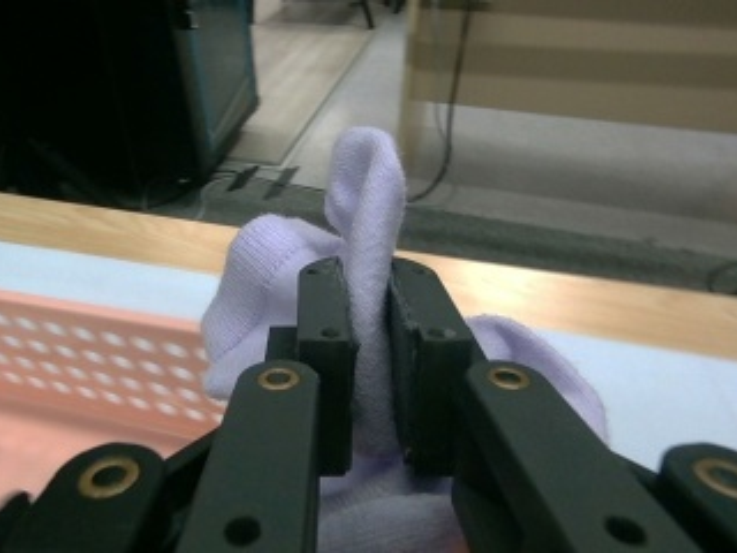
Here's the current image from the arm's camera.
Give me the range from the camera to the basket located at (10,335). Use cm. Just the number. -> 22.3
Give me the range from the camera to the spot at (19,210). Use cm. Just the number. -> 42.9
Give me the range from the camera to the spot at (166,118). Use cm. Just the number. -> 138.5
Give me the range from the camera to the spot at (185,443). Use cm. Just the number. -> 24.7
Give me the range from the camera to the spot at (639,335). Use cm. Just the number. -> 34.4
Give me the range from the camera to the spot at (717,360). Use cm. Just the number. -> 30.5
